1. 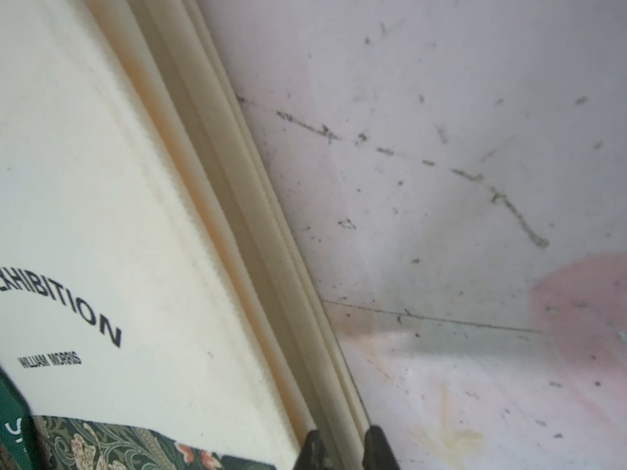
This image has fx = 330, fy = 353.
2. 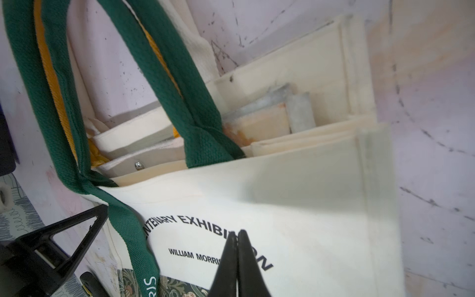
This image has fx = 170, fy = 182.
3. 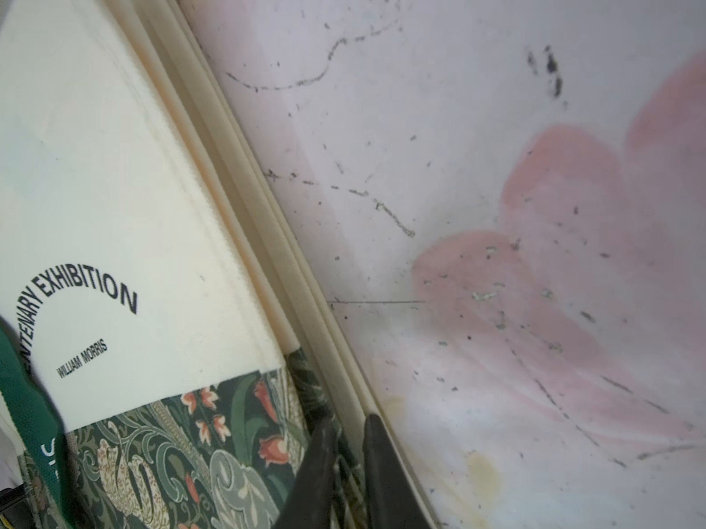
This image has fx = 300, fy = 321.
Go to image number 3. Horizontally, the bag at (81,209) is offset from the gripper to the left.
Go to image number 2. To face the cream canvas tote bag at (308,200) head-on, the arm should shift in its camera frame up.
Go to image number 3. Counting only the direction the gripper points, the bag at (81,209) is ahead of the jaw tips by 6.3 centimeters.
